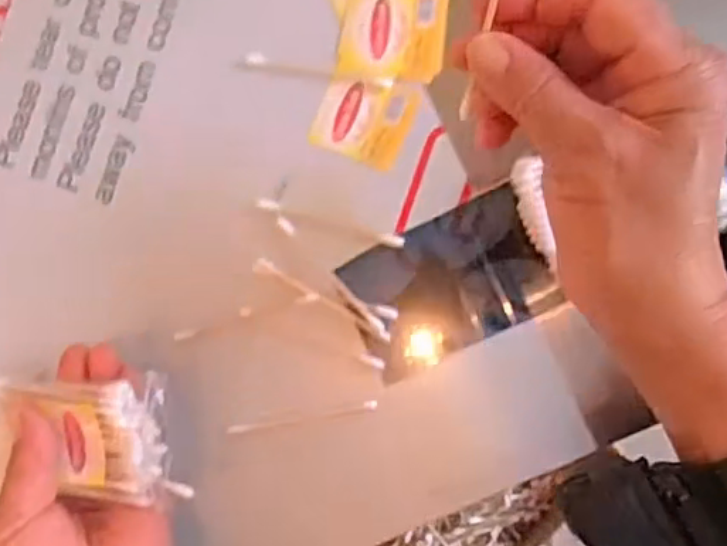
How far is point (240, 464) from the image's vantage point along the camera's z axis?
0.37m

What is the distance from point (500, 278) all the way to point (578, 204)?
0.388 ft

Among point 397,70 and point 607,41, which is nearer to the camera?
point 607,41

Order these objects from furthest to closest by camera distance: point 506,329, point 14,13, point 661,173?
1. point 14,13
2. point 506,329
3. point 661,173

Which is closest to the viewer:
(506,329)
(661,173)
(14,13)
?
(661,173)

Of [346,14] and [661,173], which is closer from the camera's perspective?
[661,173]

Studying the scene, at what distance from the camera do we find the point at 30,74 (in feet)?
1.31

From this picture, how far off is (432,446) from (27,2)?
0.974ft

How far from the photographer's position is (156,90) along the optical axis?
38.8 centimetres

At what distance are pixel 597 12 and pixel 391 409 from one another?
19.9 centimetres

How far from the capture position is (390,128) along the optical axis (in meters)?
0.37

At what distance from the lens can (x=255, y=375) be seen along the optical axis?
37.2cm

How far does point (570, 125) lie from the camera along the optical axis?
245 millimetres

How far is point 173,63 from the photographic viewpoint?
0.39m

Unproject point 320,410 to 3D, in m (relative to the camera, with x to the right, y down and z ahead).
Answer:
(-0.020, 0.064, 0.372)

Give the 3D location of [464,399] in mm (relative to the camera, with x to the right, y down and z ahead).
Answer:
(46, 58, 366)

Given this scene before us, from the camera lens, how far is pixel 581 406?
353mm

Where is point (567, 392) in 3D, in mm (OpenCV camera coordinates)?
(91, 53, 355)

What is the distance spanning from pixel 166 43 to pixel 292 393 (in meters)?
0.18

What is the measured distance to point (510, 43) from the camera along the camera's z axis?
0.26 m

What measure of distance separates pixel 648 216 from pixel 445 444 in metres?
0.17

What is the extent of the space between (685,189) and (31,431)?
0.28 metres

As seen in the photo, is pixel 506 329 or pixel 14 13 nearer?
pixel 506 329
